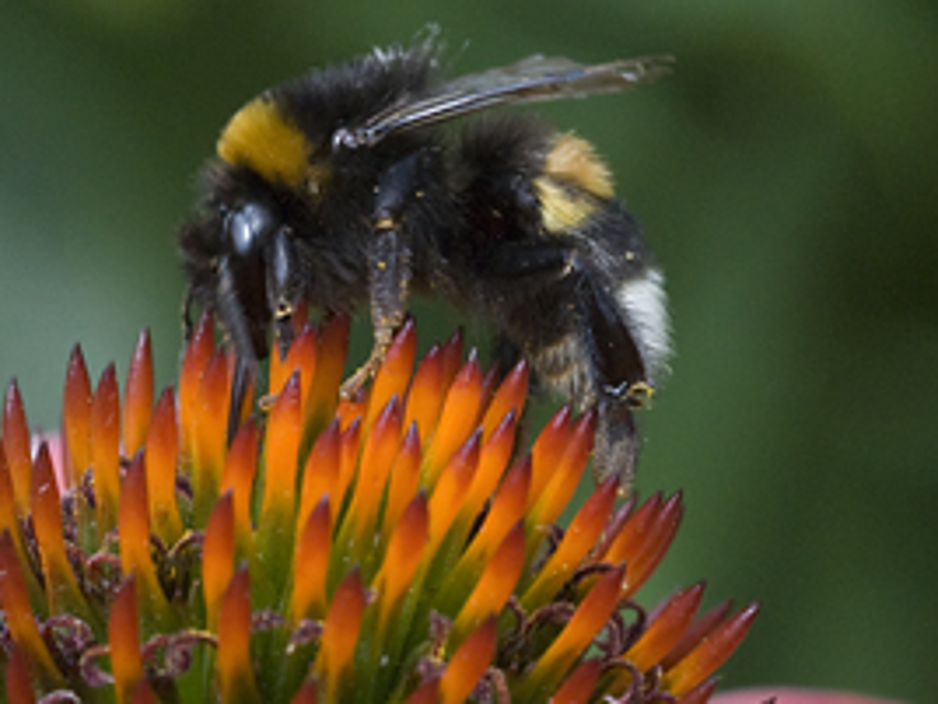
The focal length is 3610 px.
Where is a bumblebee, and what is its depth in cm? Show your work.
Location: (439, 222)
Endpoints: (215, 159), (663, 292)
Size in the image = sqrt((663 - 215)**2 + (292 - 159)**2) = 467 px
True size ~ 1.6 cm
Depth = focal length * true size / size in the image = 3610 * 1.6 / 467 = 12.4 cm
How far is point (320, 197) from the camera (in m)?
0.124
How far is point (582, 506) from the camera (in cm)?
11.7
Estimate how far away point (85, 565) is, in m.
0.112
